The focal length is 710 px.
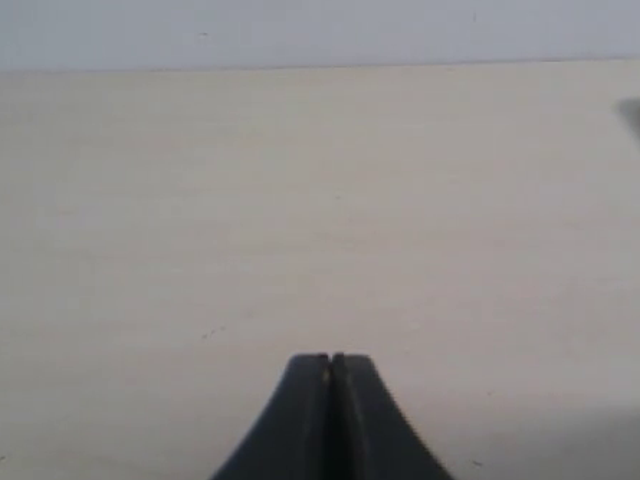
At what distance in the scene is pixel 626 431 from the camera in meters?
0.326

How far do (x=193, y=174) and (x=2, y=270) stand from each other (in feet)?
0.468

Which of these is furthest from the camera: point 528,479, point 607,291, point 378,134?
point 378,134

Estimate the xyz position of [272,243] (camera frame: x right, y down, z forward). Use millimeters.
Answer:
(-29, 2, 438)

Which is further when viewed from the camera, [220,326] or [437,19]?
[437,19]

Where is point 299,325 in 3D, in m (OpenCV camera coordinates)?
(-0.011, 0.046, 0.379)

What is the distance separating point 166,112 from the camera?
0.579 metres

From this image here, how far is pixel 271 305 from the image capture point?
0.393 metres

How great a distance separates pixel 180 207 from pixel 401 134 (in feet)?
0.613

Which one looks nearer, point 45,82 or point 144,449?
point 144,449

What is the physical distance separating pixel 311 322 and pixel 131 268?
0.381ft

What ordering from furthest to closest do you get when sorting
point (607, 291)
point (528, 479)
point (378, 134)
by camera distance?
point (378, 134) > point (607, 291) > point (528, 479)

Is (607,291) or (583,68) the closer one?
(607,291)

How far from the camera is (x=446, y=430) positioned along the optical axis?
0.326 metres

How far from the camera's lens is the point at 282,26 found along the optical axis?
2.062 feet

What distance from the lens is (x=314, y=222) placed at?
1.497 ft

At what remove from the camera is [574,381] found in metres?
0.349

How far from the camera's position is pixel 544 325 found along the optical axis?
0.380 metres

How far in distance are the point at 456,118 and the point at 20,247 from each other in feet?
1.110

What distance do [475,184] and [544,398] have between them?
190mm

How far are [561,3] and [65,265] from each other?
1.568ft

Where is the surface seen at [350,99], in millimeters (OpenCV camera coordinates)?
(26, -120, 599)

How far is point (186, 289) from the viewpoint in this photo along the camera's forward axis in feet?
1.326
